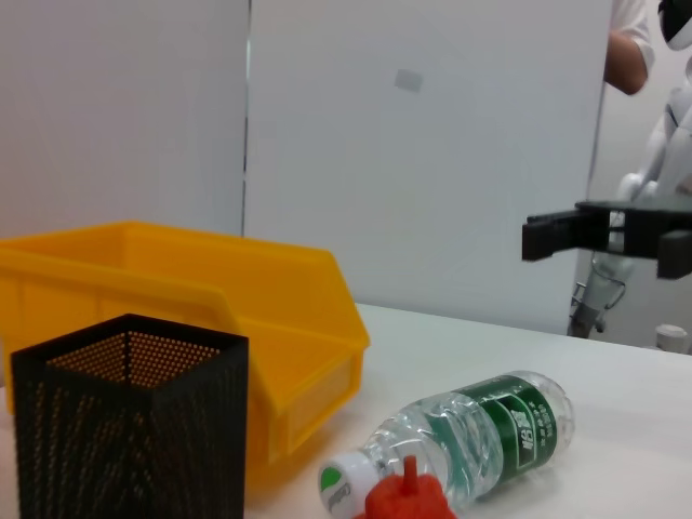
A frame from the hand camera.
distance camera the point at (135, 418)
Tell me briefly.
Somewhere near 25.0 centimeters.

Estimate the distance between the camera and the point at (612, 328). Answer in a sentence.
That's 236.1 centimeters.

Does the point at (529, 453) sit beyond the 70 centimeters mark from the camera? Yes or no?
No.

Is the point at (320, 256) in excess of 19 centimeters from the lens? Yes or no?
Yes.

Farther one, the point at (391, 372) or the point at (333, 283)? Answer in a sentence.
The point at (391, 372) is farther.

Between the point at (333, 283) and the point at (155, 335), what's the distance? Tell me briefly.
About 16.2 centimeters.

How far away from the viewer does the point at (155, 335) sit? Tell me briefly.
Depth: 32.7 centimeters.

